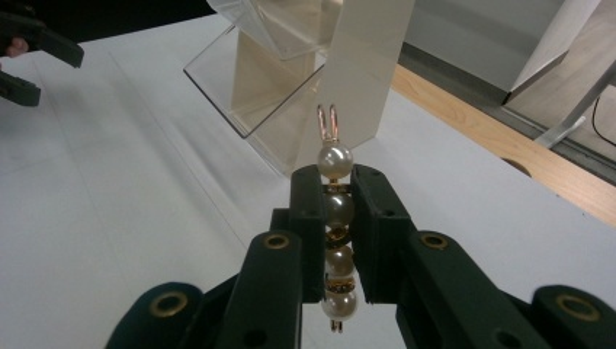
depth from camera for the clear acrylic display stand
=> 35.4 centimetres.
